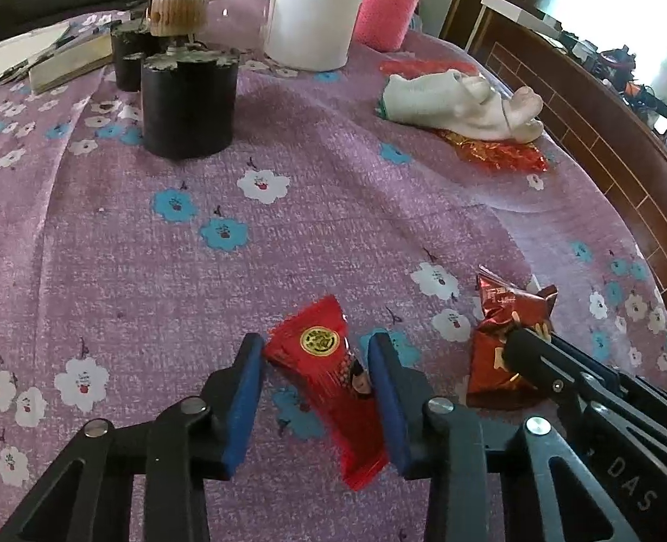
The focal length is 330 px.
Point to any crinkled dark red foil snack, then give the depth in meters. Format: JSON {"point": [506, 328], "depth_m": 0.138}
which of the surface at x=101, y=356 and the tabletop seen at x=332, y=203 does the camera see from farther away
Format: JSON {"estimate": "tabletop seen at x=332, y=203"}
